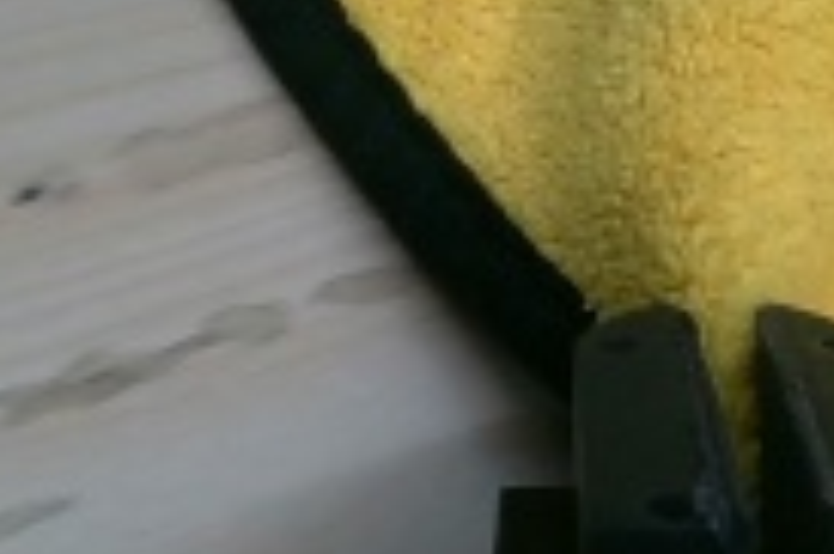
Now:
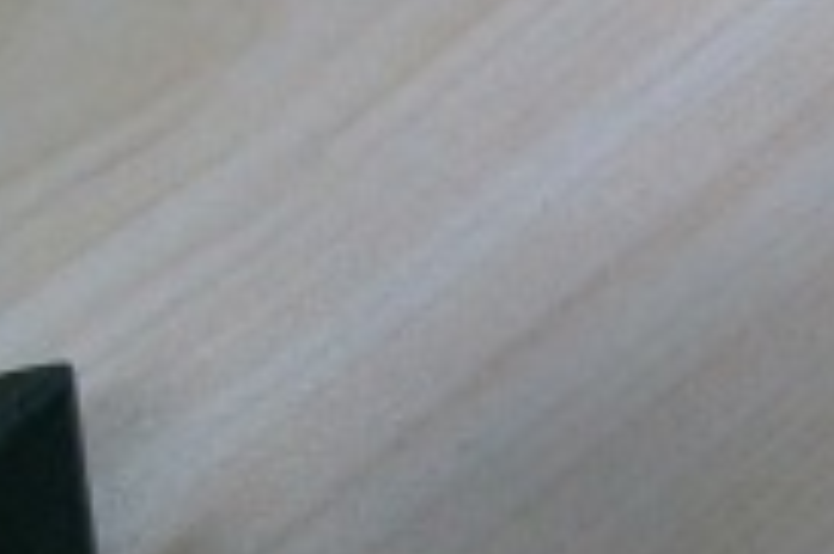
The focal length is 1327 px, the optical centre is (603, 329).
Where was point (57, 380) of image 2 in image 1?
on the gripper
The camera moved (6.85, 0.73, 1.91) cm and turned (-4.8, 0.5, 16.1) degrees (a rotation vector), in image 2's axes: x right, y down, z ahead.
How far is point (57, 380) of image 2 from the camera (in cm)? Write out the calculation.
Match in image 1: it moves with the camera, so can't triangulate
Estimated depth ~ 8.3 cm
